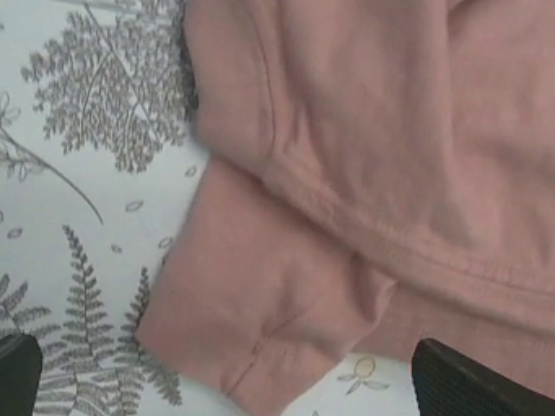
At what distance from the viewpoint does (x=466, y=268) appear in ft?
0.646

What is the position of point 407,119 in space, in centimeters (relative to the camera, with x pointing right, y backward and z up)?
(3.5, -18.1, 2.4)

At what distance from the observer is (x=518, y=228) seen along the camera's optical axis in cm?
20.0

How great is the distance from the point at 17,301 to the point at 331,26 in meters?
0.123

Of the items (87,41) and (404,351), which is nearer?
(87,41)

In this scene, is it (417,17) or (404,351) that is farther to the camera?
(404,351)

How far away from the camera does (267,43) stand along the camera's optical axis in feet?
0.631

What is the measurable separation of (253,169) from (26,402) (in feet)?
0.320

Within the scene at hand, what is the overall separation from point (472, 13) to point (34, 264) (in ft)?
0.483

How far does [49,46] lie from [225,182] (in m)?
0.067

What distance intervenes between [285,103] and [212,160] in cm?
3.2

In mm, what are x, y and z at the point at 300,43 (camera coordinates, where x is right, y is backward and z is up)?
(6, -188, 46)

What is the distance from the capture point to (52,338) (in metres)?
0.194

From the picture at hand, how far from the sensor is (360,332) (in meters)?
0.205

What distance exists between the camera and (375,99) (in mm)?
184

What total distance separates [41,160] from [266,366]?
9.6 cm

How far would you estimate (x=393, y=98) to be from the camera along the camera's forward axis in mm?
182

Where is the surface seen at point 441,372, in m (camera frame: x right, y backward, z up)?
(0.034, -0.132, -0.034)

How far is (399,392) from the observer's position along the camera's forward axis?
24.5 cm

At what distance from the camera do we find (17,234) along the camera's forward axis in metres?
0.188
